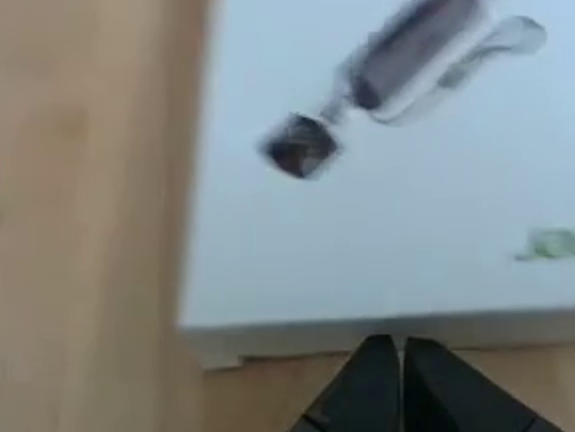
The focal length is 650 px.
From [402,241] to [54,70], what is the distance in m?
0.105

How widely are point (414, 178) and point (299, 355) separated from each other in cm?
3.7

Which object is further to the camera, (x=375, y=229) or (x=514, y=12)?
(x=514, y=12)

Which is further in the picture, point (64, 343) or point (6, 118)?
point (6, 118)

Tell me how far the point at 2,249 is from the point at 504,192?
0.336 feet

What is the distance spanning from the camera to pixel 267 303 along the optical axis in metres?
0.106

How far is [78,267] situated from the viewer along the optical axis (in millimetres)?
136

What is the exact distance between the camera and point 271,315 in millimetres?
105

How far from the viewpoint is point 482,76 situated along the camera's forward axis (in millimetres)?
124

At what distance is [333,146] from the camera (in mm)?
121

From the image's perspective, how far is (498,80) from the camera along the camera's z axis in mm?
123

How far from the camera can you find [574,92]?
0.393 ft

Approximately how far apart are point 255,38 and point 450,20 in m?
0.040

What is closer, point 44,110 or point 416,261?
point 416,261

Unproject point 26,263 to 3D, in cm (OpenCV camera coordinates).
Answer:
(-5.3, 1.0, 13.8)

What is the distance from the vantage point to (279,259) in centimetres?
11.0

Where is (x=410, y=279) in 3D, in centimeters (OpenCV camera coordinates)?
(2.0, 1.0, 10.4)

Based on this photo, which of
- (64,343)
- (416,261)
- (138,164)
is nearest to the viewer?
(416,261)

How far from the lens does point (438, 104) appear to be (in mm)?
122

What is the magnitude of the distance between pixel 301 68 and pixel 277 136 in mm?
17

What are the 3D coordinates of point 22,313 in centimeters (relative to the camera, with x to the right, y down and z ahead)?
(-5.2, 1.9, 13.2)

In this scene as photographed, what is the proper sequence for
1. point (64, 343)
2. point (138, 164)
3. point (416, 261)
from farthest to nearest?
1. point (138, 164)
2. point (64, 343)
3. point (416, 261)
